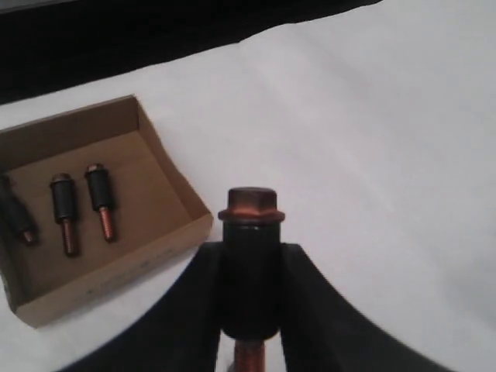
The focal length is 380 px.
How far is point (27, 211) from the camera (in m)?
0.322
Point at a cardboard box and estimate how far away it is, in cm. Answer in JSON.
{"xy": [163, 218], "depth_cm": 35.0}
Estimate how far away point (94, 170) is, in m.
0.348
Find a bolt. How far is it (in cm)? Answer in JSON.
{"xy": [97, 173], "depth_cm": 34.6}
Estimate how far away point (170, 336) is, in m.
0.069
